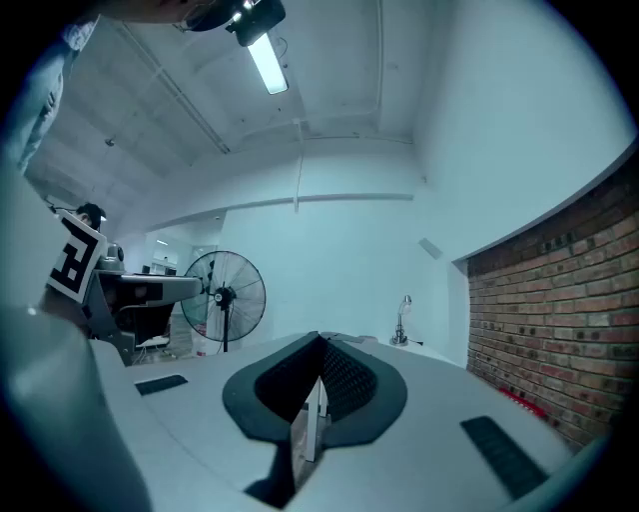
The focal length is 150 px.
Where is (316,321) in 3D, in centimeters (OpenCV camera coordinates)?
(-3.9, 54.0, 122.0)

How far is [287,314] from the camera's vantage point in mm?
1277

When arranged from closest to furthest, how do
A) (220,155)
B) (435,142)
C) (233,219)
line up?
(435,142) < (233,219) < (220,155)

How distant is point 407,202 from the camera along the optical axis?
133.7 centimetres

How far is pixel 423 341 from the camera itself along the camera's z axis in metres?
1.003

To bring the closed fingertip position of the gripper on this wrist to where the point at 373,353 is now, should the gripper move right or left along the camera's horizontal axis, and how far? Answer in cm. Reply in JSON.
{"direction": "right", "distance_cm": 3.8}

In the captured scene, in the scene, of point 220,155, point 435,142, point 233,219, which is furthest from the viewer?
point 220,155

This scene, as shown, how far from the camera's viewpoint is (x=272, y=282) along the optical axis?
1380 millimetres

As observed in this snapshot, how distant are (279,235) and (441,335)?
1697mm

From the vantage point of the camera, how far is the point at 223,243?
161.8 centimetres

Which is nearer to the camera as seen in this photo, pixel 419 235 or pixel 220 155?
pixel 419 235

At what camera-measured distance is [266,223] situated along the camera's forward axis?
1.566 metres

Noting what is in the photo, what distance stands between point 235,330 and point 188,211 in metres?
2.048

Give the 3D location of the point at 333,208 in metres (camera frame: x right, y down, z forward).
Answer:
(0.132, -0.488, 1.459)

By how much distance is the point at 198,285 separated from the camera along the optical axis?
168mm

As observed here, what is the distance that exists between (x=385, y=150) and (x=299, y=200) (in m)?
1.184

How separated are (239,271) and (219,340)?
62.3 cm

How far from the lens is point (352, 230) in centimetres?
136.6

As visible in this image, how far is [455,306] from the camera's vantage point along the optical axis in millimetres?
892

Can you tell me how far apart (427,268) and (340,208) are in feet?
3.201

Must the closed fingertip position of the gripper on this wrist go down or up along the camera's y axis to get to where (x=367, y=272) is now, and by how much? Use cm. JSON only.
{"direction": "down", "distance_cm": 7.4}

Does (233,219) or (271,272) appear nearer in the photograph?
(271,272)

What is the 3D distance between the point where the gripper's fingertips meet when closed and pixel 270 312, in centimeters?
136.1

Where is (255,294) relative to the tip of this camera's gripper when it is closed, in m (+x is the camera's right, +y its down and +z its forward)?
(-0.543, 0.257, 1.086)

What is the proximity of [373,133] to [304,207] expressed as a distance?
1.341 m

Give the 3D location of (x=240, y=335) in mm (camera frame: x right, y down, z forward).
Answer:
(-670, 648, 1091)

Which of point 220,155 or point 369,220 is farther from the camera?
point 220,155
